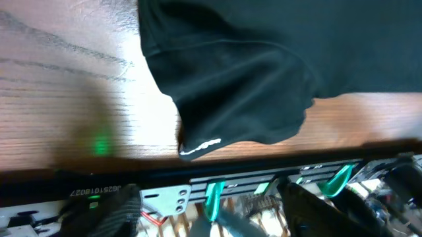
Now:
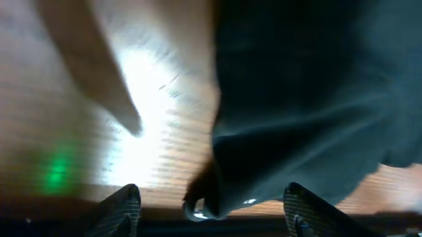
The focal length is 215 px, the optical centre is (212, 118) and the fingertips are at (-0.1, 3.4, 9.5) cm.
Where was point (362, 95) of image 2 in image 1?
[256, 56]
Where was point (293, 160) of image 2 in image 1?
[228, 106]
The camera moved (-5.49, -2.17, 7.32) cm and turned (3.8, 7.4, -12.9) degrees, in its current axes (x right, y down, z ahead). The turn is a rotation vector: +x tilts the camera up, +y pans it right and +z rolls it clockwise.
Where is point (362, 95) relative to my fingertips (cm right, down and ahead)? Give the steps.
Match in image 1: (256, 56)
Lens distortion: small
Without the rotation = (256, 56) rotated by (-3.8, -7.4, 12.9) degrees = (238, 80)
Disparity in x = 238 − 362 = -124 px
Pixels from centre = 238 − 212 = 26 px
Depth = (focal length × move right − pixels from centre × move ahead) / disparity = (215 × (-5.49) − 26 × 7.32) / (-124) = (-1180.35 − 190.32) / (-124) = -1370.67 / (-124) = 11.1 cm
Right of the camera = (x − centre x) × depth / focal length = (362 − 212) × 11.1 / 215 = 7.7 cm
Down from the camera = (y − centre y) × depth / focal length = (95 − 118) × 11.1 / 215 = -1.2 cm
Offset = (right, down, depth) − fingertips = (7.7, -1.2, 11.1) − (-0.1, 3.4, 9.5) = (7.8, -4.6, 1.6) cm
Is that point where the fingertips would close? no
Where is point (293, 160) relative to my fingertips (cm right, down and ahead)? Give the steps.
Match in image 1: (228, 106)
Lens distortion: small
Without the rotation = (228, 106) rotated by (-3.8, -7.4, 12.9) degrees = (201, 121)
Disparity in x = 201 − 293 = -92 px
Pixels from centre = 201 − 212 = -11 px
Depth = (focal length × move right − pixels from centre × move ahead) / disparity = (215 × (-5.49) − (-11) × 7.32) / (-92) = (-1180.35 − (-80.52)) / (-92) = -1099.83 / (-92) = 12.0 cm
Right of the camera = (x − centre x) × depth / focal length = (293 − 212) × 12.0 / 215 = 4.5 cm
Down from the camera = (y − centre y) × depth / focal length = (160 − 118) × 12.0 / 215 = 2.3 cm
Offset = (right, down, depth) − fingertips = (4.5, 2.3, 12.0) − (-0.1, 3.4, 9.5) = (4.6, -1.1, 2.5) cm
Is that point where the fingertips would close? no
